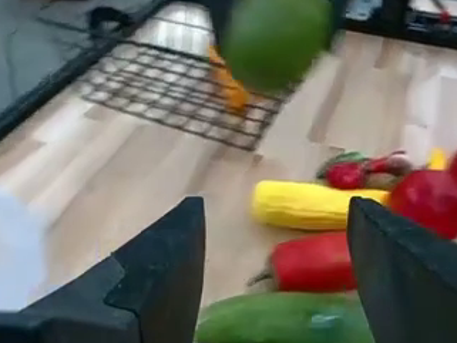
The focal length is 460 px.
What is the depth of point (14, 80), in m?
2.159
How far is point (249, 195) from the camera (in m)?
0.454
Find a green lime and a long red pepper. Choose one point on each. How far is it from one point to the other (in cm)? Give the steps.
Green lime: pixel (278, 32), depth: about 18.5 cm
Long red pepper: pixel (309, 266), depth: about 35.8 cm
Difference in the image plane: about 14.9 cm
Depth difference = 35.8 - 18.5 = 17.3 cm
Distance = sqrt(difference in the image plane^2 + depth difference^2) = sqrt(14.9^2 + 17.3^2) = 22.8 cm
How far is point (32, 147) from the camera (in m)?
0.510
